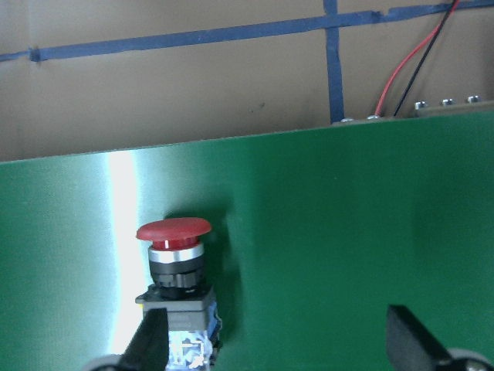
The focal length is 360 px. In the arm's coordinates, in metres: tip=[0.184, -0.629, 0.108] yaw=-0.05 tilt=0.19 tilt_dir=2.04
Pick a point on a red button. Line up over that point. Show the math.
Red button: at (175, 233)
Where the gripper would land: (277, 290)
Error right in the image ~ -0.052 m
Error up in the image ~ 0.035 m
Image right, in the arm's axes = (cos(yaw), sin(yaw)) = (cos(-0.05), sin(-0.05)) = (0.999, -0.050)
Image up, in the arm's axes = (-sin(yaw), cos(yaw)) = (0.050, 0.999)
Move = error right * image right + error up * image up = -0.052 * (0.999, -0.050) + 0.035 * (0.050, 0.999) = (-0.050, 0.038) m
New position = tip + move = (0.184, -0.629) + (-0.050, 0.038) = (0.134, -0.591) m
Length of the move = sqrt((-0.050)**2 + 0.038**2) = 0.063 m
Lined up to begin with (within 0.02 m)? 0.063 >= 0.02, so no
